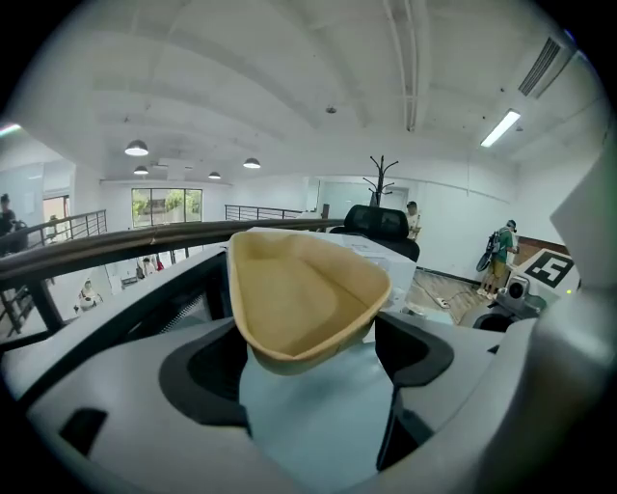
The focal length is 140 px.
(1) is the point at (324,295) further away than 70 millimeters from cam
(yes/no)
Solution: Yes
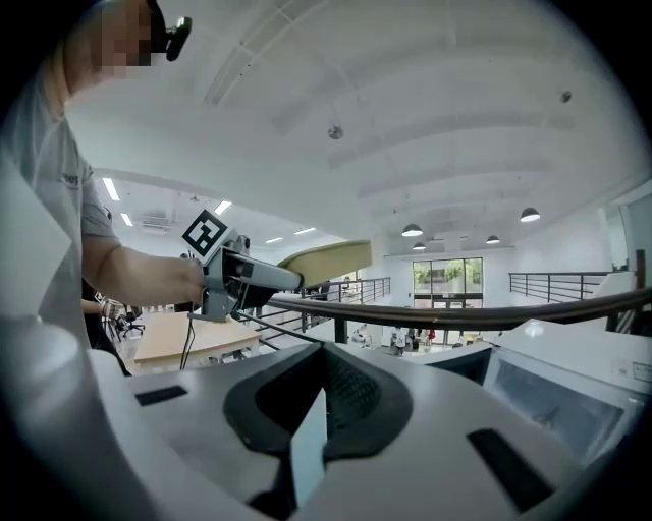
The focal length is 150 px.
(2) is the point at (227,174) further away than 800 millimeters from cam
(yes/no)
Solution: Yes
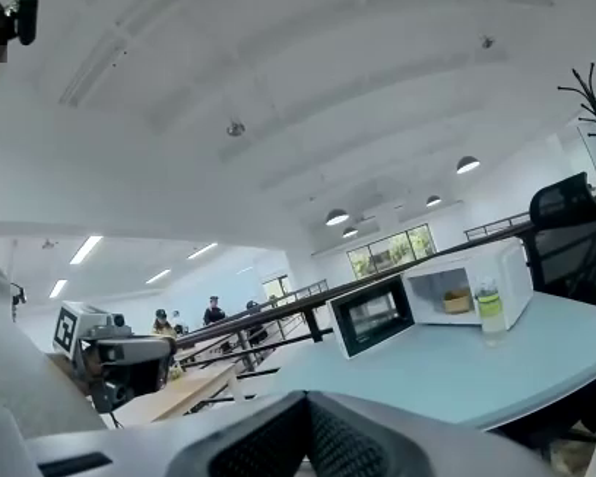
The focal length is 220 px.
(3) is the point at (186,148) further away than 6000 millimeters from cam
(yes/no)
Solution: No
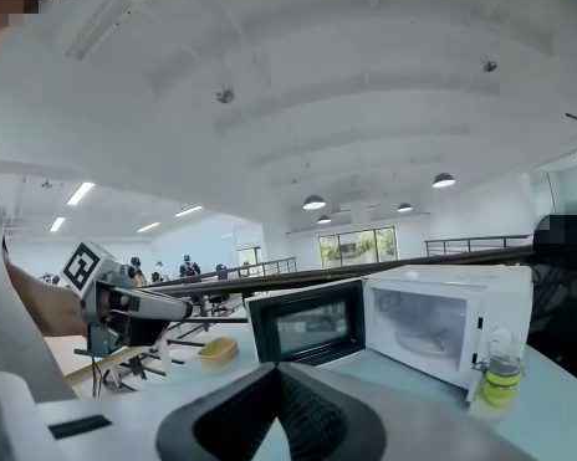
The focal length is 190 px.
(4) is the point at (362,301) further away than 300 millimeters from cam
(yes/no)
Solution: Yes
